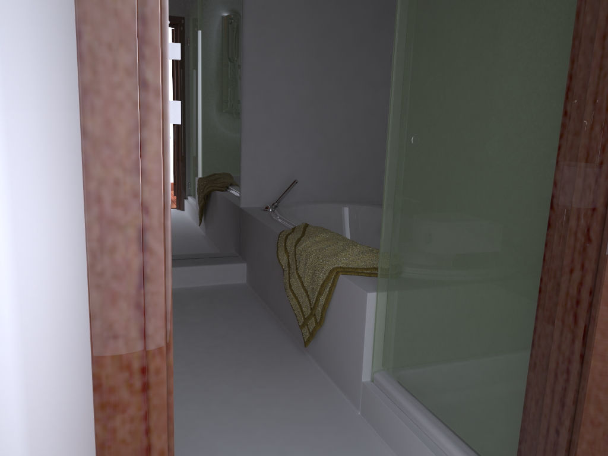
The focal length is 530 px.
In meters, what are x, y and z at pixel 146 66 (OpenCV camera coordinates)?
(-0.16, -0.17, 0.54)

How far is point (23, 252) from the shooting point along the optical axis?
1.90 ft

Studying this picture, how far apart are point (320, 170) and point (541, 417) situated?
265cm

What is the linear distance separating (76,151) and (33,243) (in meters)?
0.11

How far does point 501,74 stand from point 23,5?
1.04 metres

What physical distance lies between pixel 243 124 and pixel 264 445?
2.12 m

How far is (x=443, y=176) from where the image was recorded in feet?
4.80

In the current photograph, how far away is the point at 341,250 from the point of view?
7.13ft

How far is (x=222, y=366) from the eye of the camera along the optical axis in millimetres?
2199

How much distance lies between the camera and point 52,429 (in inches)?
24.8

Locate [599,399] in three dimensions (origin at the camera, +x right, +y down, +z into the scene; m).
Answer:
(0.48, 0.28, 0.86)

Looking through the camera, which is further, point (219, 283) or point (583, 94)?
point (219, 283)

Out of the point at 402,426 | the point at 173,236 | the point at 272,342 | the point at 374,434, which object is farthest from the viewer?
the point at 173,236

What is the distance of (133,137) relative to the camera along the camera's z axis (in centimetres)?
55

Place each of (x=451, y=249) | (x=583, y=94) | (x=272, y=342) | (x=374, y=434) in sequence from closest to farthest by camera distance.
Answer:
(x=583, y=94), (x=451, y=249), (x=374, y=434), (x=272, y=342)

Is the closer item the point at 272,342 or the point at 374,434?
the point at 374,434

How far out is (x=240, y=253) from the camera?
345cm

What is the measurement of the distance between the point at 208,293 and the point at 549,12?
241cm

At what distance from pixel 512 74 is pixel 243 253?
2377 mm

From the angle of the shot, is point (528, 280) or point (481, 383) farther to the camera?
point (481, 383)

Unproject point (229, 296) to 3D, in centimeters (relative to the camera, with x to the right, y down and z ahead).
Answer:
(-43, 40, 305)

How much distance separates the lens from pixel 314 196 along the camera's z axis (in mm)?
3573

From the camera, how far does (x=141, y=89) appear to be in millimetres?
543
